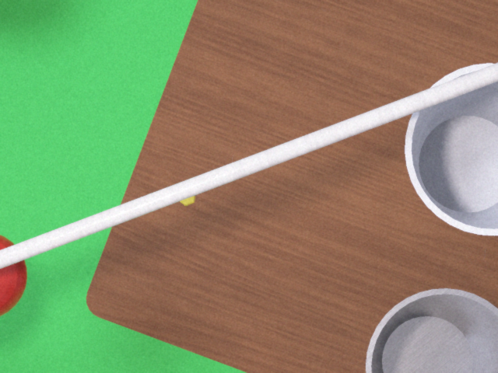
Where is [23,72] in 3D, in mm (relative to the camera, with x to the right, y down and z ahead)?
(-133, -67, 907)

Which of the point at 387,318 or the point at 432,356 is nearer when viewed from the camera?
the point at 387,318

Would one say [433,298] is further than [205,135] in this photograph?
No

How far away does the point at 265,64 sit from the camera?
90.7 centimetres

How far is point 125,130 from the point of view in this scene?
2.967ft

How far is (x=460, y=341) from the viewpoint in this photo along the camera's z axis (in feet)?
2.921

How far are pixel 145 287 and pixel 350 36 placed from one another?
191 mm

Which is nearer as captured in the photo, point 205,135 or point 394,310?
point 394,310

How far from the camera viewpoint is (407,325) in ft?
2.923

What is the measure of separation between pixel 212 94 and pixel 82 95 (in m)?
0.076

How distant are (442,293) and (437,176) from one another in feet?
0.213

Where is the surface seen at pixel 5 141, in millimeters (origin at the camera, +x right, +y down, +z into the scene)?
(-144, -26, 904)

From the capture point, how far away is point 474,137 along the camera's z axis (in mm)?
790

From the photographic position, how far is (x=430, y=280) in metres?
0.897

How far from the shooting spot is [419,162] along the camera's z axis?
789mm

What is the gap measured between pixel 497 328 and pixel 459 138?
0.357 feet

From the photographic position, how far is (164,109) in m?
0.905

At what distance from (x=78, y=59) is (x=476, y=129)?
0.252 m

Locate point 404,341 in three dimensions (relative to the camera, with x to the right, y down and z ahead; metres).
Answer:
(0.090, 0.090, 0.890)

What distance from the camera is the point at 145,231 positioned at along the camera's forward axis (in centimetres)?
89.9

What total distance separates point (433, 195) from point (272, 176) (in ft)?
0.458
